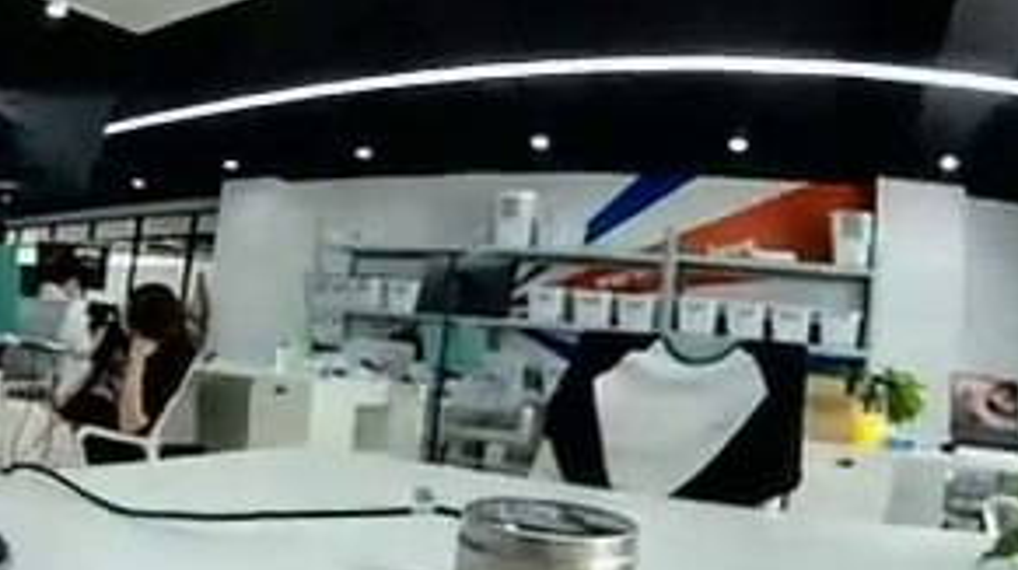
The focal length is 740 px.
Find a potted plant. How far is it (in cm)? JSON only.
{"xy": [890, 400], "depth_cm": 258.0}
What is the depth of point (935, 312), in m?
4.00
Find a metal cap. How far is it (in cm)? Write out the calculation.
Pixel: (533, 557)
Endpoints: (460, 549), (634, 567)
Apparent size = sqrt((634 - 460)^2 + (567 - 549)^2) = 175 px
Physical size: about 4.9 cm
Distance from the camera = focal length * physical size / apparent size = 740 * 4.9 / 175 = 20.7 cm
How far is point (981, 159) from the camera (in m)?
3.91
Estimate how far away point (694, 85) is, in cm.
433.2
